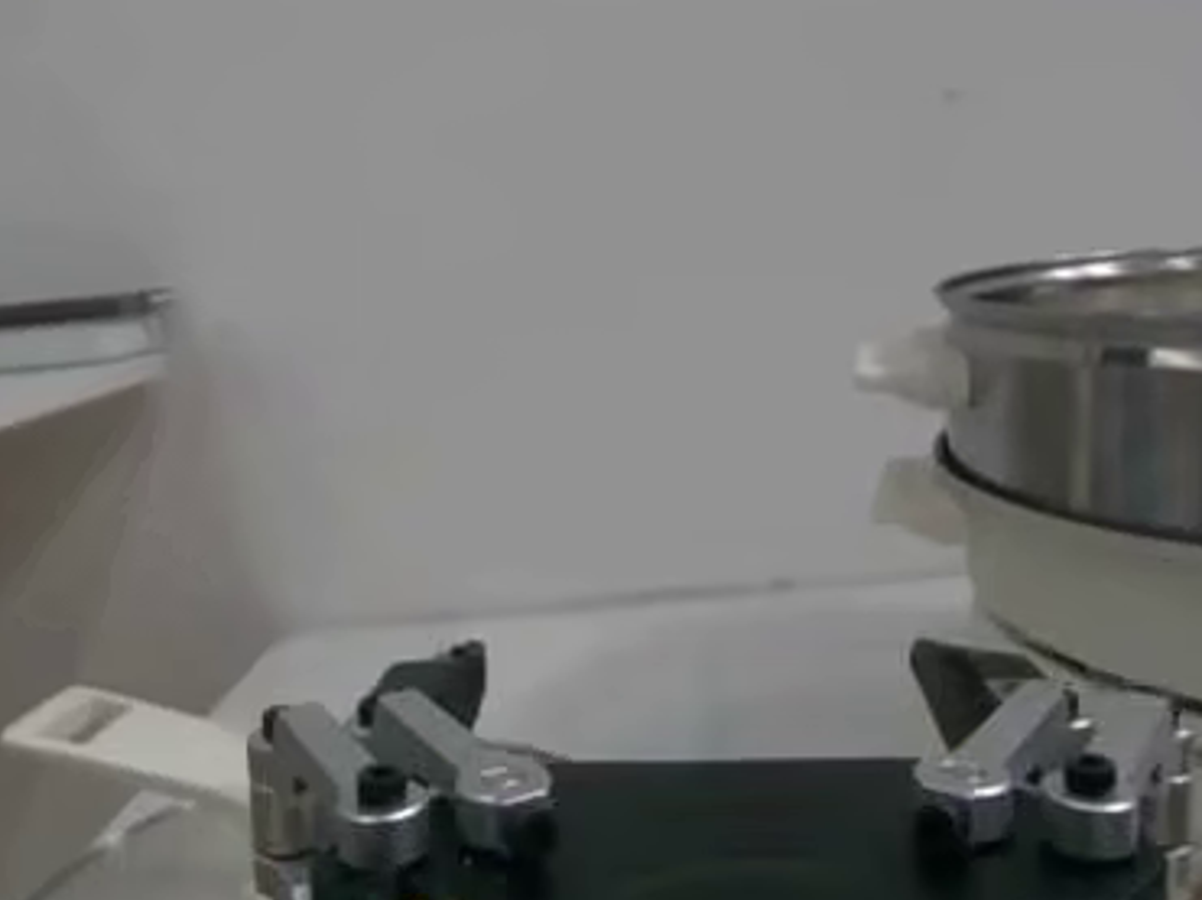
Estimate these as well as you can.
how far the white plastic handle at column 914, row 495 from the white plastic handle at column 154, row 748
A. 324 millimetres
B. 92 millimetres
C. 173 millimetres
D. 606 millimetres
A
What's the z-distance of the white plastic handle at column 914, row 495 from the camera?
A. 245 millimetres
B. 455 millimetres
B
